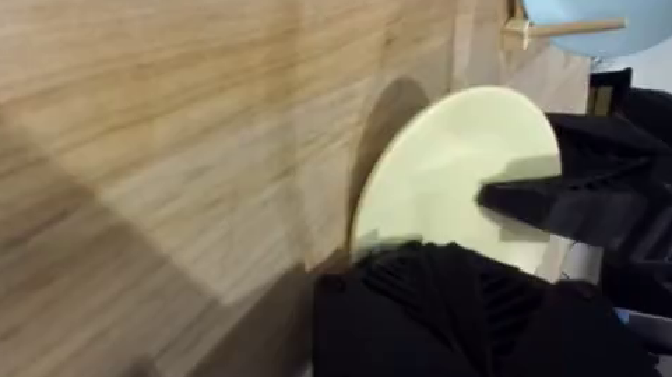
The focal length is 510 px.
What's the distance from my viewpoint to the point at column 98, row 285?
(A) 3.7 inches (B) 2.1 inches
A
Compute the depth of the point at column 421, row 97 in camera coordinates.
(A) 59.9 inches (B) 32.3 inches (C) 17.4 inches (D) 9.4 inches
D
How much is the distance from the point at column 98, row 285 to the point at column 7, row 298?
0.7 inches.
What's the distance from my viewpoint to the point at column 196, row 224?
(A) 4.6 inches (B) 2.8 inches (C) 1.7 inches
A
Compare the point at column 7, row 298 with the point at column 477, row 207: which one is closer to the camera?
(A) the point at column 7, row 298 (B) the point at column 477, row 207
A
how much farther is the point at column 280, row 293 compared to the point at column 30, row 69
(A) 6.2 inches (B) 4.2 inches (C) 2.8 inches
C
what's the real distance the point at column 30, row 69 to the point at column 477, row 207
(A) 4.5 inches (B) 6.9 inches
B
